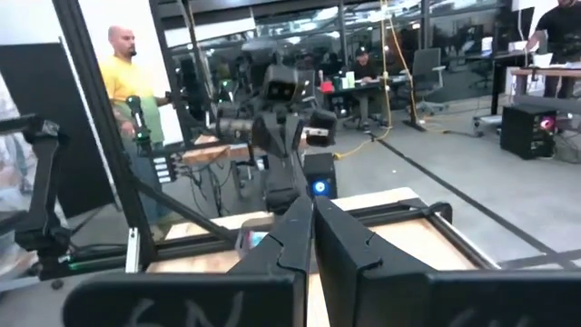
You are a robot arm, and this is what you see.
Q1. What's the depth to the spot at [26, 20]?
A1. 2.59 m

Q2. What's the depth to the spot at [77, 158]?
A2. 2.96 m

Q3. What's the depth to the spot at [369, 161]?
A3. 3.56 m

